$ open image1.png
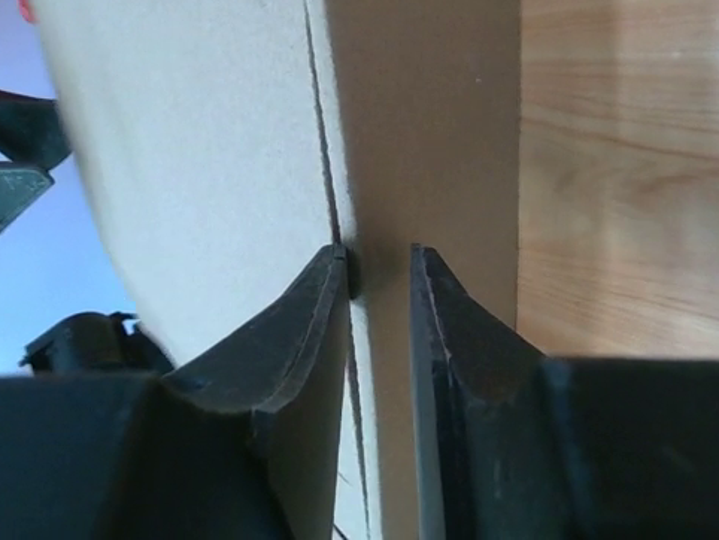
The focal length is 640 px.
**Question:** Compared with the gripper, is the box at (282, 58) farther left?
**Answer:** Yes

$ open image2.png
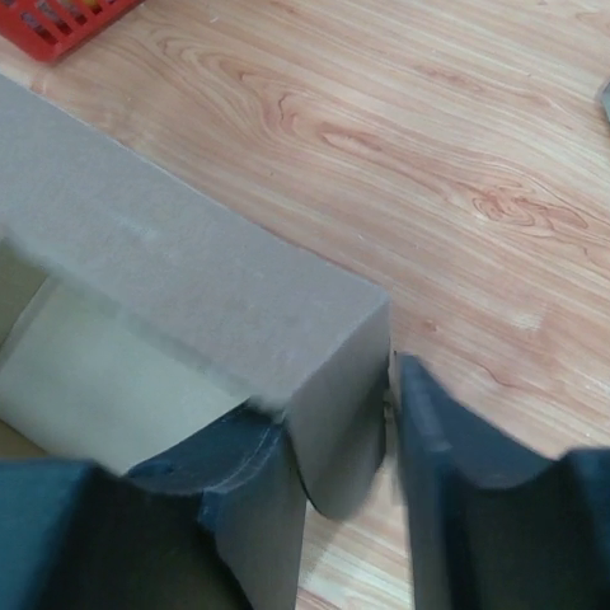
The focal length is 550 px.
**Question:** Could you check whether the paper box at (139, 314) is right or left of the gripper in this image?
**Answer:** Left

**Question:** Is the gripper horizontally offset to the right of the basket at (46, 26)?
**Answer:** Yes

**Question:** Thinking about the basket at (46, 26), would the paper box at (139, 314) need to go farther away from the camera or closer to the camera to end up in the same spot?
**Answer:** Farther

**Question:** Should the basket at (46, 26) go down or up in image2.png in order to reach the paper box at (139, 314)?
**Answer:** Down

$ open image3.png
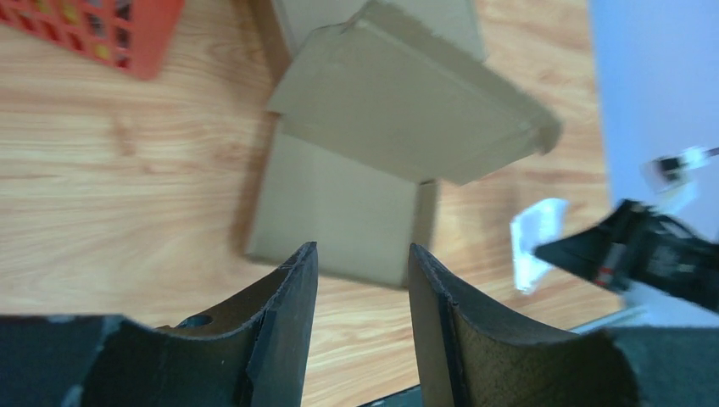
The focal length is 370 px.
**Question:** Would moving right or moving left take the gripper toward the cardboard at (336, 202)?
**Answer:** Left

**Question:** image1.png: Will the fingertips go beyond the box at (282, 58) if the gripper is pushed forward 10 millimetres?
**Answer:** No

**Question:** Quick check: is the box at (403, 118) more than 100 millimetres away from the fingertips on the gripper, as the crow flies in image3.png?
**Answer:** Yes

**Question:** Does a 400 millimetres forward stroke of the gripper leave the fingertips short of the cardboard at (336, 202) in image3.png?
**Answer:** No

